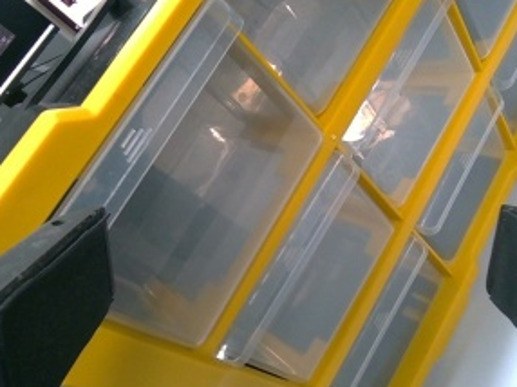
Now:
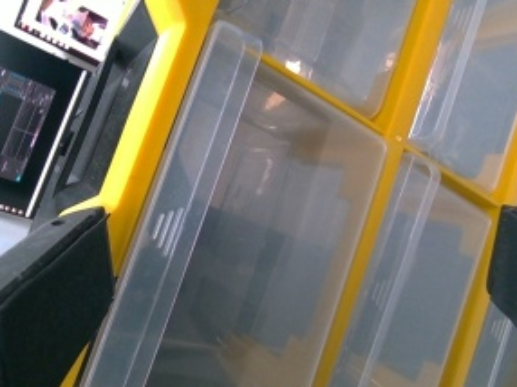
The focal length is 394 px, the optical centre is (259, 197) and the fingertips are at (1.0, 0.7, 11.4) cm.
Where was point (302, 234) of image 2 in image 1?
[237, 200]
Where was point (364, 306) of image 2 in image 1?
[274, 267]
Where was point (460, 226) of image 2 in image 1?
[369, 228]
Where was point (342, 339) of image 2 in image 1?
[250, 290]
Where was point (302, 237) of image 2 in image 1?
[236, 203]
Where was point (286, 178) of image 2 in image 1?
[231, 152]
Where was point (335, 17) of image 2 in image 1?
[306, 33]
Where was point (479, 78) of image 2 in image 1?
[412, 115]
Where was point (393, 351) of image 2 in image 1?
[290, 321]
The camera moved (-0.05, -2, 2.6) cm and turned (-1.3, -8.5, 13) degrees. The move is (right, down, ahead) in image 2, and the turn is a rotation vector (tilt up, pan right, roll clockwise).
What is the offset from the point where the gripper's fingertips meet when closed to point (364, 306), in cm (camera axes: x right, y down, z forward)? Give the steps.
Match in image 1: (274, 267)
Lens distortion: small
Without the rotation = (274, 267) rotated by (1.3, 8.5, -13) degrees = (347, 247)
Disparity in y = 247 − 306 = -59 px
Pixels from centre = 247 − 197 = 50 px
Depth = (focal length × move down − pixels from centre × move ahead) / disparity = (394 × (-2) − 50 × 2.6) / (-59) = (-788 − 130) / (-59) = -918 / (-59) = 15.6 cm
Right of the camera = (x − centre x) × depth / focal length = (364 − 259) × 15.6 / 394 = 4.2 cm
Down from the camera = (y − centre y) × depth / focal length = (306 − 197) × 15.6 / 394 = 4.3 cm
Offset = (right, down, depth) − fingertips = (4.2, 4.3, 15.6) − (1.0, 0.7, 11.4) = (3.2, 3.6, 4.2) cm
Between the fingers? no
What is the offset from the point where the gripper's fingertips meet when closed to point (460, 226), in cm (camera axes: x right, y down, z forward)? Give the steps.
Match in image 1: (369, 228)
Lens distortion: small
Without the rotation = (369, 228) rotated by (1.3, 8.5, -13) degrees = (438, 187)
Disparity in y = 187 − 226 = -39 px
Pixels from centre = 187 − 197 = -10 px
Depth = (focal length × move down − pixels from centre × move ahead) / disparity = (394 × (-2) − (-10) × 2.6) / (-39) = (-788 − (-26)) / (-39) = -762 / (-39) = 19.5 cm
Right of the camera = (x − centre x) × depth / focal length = (460 − 259) × 19.5 / 394 = 9.9 cm
Down from the camera = (y − centre y) × depth / focal length = (226 − 197) × 19.5 / 394 = 1.4 cm
Offset = (right, down, depth) − fingertips = (9.9, 1.4, 19.5) − (1.0, 0.7, 11.4) = (8.9, 0.7, 8.1) cm
Between the fingers? no
